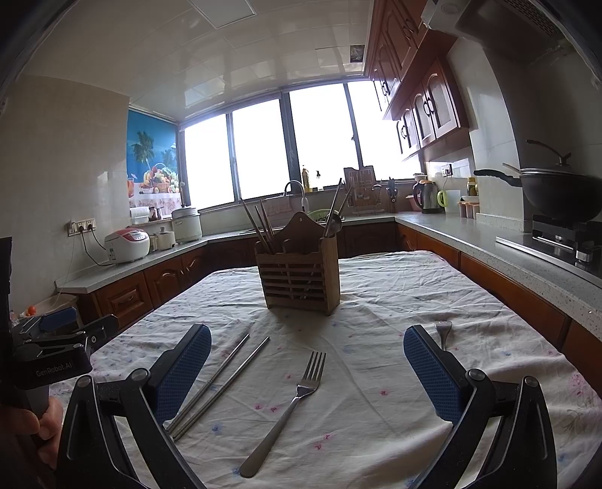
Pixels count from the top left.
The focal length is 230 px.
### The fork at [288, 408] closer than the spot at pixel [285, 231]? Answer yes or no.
yes

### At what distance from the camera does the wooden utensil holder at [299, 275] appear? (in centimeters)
41.5 cm

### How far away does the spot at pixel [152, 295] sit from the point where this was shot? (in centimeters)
111.5 cm

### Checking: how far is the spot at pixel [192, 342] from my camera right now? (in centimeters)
8.6 cm

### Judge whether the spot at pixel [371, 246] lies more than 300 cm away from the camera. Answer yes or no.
no

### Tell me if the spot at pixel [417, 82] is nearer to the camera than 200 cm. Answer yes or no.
yes

